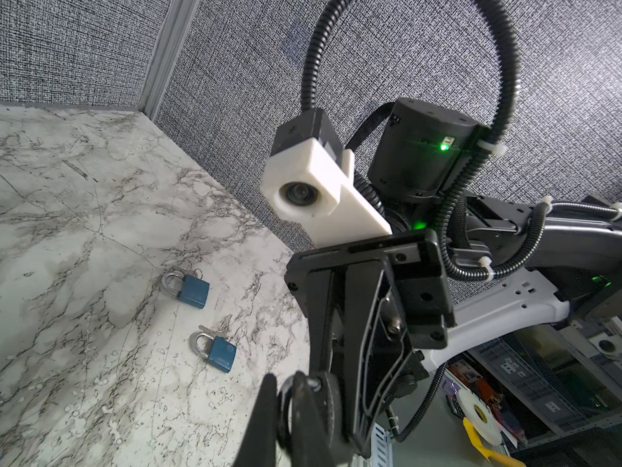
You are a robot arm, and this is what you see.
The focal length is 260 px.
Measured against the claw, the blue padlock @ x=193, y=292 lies left.
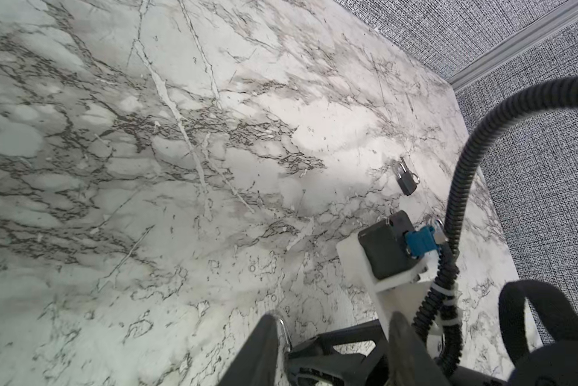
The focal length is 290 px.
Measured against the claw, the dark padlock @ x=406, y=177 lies right.
